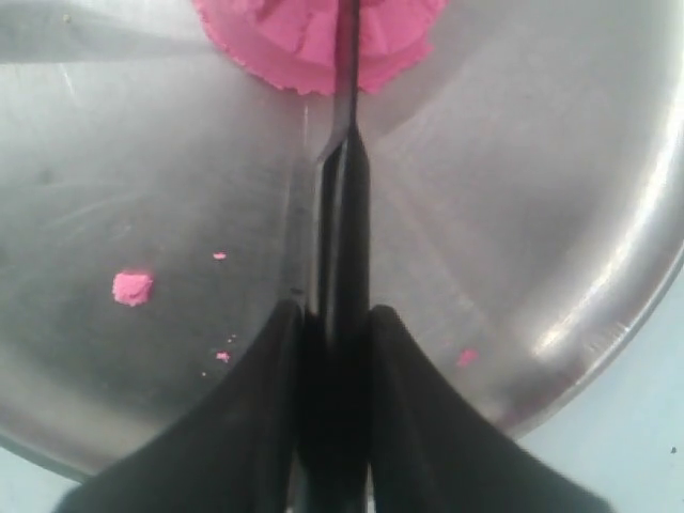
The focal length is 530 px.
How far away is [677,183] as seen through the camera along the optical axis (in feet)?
0.527

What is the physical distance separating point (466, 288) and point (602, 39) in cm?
8.3

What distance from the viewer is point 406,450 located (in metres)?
0.083

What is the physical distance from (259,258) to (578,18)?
11.6 centimetres

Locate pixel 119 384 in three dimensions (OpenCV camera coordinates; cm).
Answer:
(-6.0, 4.1, 14.3)

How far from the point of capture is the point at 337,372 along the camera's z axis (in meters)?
0.109

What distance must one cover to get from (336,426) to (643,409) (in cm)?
11.7

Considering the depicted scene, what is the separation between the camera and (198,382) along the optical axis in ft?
0.481

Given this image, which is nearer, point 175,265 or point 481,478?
point 481,478

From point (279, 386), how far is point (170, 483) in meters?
0.033

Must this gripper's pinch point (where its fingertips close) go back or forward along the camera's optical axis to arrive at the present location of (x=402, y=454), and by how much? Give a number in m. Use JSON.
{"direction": "back", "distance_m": 0.035}

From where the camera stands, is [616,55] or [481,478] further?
[616,55]

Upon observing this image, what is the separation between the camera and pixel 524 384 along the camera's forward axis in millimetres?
160

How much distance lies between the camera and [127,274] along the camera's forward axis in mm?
142

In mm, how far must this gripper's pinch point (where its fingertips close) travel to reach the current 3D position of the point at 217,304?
44

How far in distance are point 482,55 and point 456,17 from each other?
0.013 m

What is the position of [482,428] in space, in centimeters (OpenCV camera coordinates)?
(2.2, 3.0, 8.2)

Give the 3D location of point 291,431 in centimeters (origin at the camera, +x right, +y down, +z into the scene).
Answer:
(-1.0, 3.8, 10.2)

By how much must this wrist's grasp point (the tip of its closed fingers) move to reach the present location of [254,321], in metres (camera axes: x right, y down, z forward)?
(-0.024, -0.007, 0.028)

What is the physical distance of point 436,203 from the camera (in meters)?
0.155

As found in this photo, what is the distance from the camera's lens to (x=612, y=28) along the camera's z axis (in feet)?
0.513

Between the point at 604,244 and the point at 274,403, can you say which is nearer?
the point at 274,403

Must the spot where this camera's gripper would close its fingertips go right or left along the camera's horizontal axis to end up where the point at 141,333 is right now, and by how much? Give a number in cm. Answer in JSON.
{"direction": "left", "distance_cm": 5.3}

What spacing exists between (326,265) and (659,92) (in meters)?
0.120

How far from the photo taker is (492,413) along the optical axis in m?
0.158
